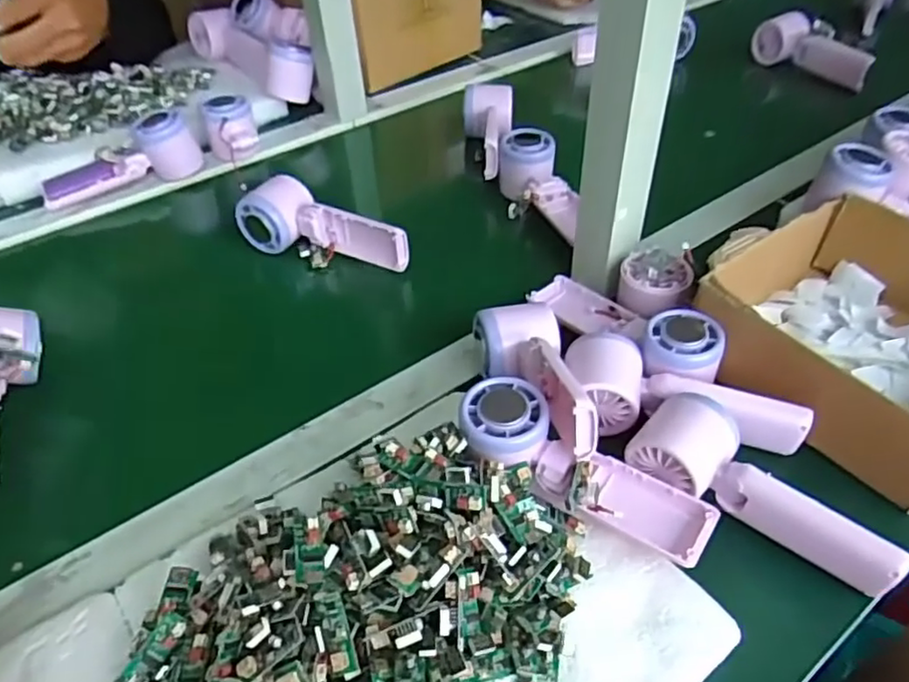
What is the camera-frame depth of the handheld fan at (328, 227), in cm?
60.1
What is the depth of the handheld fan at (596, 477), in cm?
39.8
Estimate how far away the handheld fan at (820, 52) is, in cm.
85.6
